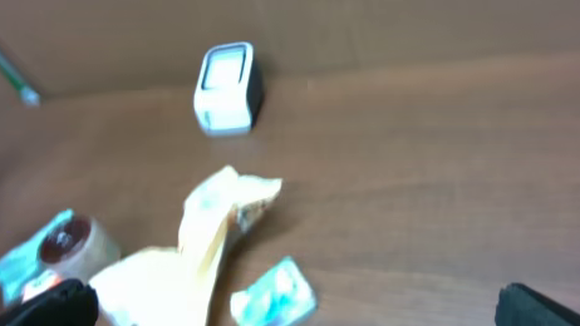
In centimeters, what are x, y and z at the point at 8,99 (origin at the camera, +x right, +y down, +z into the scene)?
(-70.9, -16.0, 103.9)

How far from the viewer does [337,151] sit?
0.549m

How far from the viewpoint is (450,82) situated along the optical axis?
584mm

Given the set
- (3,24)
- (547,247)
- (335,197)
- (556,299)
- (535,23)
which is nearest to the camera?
(556,299)

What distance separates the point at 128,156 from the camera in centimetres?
69.2

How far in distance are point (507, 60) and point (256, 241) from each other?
443 millimetres

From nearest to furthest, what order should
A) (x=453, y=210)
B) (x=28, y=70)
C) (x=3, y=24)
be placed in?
(x=453, y=210) → (x=3, y=24) → (x=28, y=70)

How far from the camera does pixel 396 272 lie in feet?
1.313

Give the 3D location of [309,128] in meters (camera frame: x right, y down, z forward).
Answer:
(0.030, -0.051, 0.603)

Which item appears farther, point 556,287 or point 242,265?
point 242,265

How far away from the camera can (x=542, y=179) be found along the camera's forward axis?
0.423 meters

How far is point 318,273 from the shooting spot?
42.6 cm

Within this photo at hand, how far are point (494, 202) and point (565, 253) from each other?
0.081 metres

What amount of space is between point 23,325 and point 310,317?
1.142 feet

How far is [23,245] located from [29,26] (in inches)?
20.67

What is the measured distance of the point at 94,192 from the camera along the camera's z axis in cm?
64.7

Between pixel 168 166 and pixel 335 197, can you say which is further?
pixel 168 166

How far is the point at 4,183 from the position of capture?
0.748 meters

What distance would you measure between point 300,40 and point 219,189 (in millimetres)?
331

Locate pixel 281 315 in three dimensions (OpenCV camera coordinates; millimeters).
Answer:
(-7, 142, 382)

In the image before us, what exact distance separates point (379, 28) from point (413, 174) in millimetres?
261

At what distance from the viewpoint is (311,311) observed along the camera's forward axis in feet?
1.305

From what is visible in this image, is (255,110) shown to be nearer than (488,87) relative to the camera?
No
